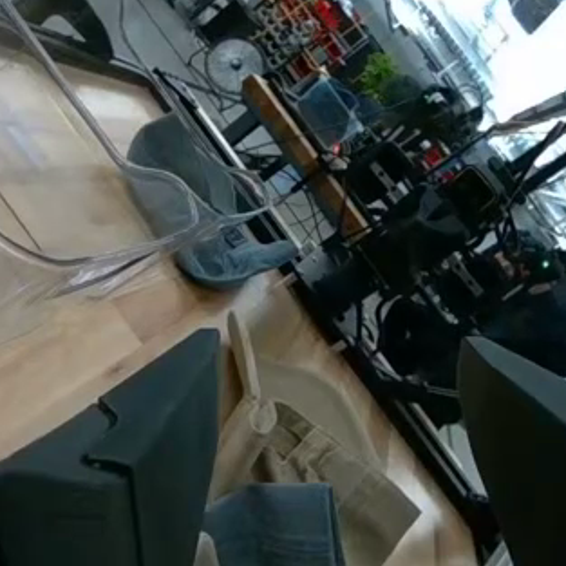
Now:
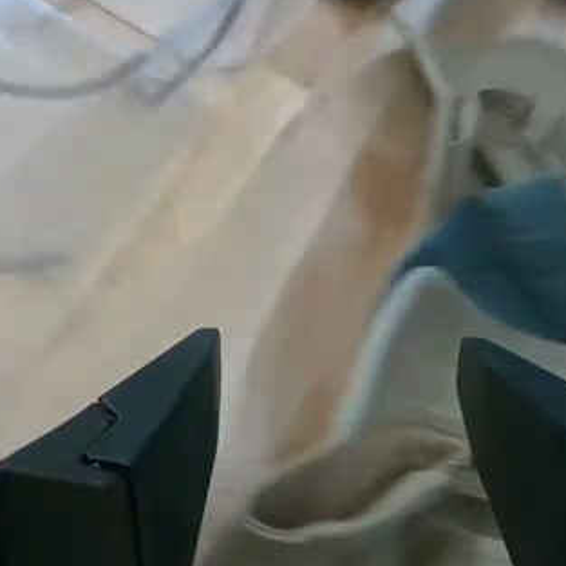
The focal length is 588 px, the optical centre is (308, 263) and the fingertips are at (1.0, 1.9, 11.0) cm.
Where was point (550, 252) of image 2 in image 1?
[306, 554]
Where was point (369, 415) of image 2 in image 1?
out of view
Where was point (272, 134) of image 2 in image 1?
[102, 366]
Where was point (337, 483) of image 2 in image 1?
out of view
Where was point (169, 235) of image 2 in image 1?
out of view
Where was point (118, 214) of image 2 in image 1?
out of view
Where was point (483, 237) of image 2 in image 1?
[255, 523]
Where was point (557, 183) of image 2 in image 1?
[323, 490]
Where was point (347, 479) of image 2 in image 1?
out of view
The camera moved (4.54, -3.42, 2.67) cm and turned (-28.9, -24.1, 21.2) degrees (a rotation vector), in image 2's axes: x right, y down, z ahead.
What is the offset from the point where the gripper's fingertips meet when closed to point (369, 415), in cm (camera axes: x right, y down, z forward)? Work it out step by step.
Match in image 1: out of view, so can't triangulate
Estimated depth ≈ 23.2 cm
Right of the camera = (x − centre x) × depth / focal length = (369 − 308) × 23.2 / 588 = 2.4 cm
Down from the camera = (y − centre y) × depth / focal length = (415 − 263) × 23.2 / 588 = 6.0 cm
From the fingertips = (right, down, depth) − fingertips = (2.4, 6.0, 23.2) − (1.0, 1.9, 11.0) = (1.4, 4.1, 12.2) cm
Between the fingers? no
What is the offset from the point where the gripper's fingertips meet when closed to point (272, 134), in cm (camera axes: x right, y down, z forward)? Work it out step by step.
Match in image 1: (102, 366)
Lens distortion: small
Corrected for the turn = (102, 366) rotated by (28.9, 24.1, -21.2) degrees = (349, 87)
Shift in x = 349 − 272 = 77 px
Pixels from centre = 349 − 308 = 41 px
Depth = (focal length × move right − pixels from centre × move ahead) / shift = (588 × 4.54 − 41 × 2.67) / 77 = (2669.52 − 109.47) / 77 = 2560.05 / 77 = 33.2 cm
Right of the camera = (x − centre x) × depth / focal length = (272 − 308) × 33.2 / 588 = -2.0 cm
Down from the camera = (y − centre y) × depth / focal length = (134 − 263) × 33.2 / 588 = -7.3 cm
From the fingertips = (right, down, depth) − fingertips = (-2.0, -7.3, 33.2) − (1.0, 1.9, 11.0) = (-3.0, -9.2, 22.2) cm
Between the fingers? no
